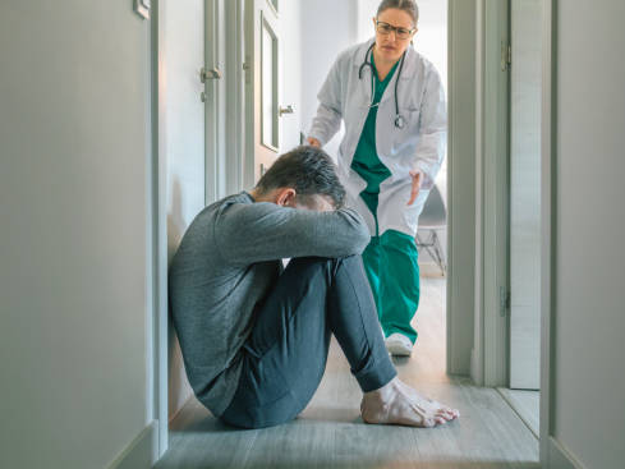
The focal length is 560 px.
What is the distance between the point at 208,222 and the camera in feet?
4.15

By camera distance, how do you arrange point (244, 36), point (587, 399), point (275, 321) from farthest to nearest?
point (244, 36) > point (275, 321) > point (587, 399)

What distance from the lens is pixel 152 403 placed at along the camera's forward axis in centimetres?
118

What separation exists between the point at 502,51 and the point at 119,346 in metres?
1.38

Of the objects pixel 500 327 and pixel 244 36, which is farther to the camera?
pixel 244 36

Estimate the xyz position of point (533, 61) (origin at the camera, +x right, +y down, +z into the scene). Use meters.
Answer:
(0.66, -0.51, 1.66)

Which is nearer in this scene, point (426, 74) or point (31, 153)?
point (31, 153)

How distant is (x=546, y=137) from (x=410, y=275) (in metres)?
1.14

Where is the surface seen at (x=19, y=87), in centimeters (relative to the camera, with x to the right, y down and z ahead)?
(-34, -17, 66)

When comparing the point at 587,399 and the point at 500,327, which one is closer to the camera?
the point at 587,399

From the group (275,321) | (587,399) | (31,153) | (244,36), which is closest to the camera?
(31,153)

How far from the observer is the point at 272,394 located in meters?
1.31

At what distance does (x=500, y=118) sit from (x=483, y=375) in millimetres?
791

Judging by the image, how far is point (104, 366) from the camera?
35.9 inches

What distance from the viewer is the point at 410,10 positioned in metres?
2.10

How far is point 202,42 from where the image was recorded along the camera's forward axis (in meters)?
1.74

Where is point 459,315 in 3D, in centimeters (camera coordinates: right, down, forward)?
(49, 27, 186)

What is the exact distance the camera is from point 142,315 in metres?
1.10

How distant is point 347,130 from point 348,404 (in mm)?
1111

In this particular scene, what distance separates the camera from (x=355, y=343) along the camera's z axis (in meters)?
1.32

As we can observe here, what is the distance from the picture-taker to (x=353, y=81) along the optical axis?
223 cm

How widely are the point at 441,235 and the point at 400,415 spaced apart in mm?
3648

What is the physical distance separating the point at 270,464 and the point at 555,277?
0.69m
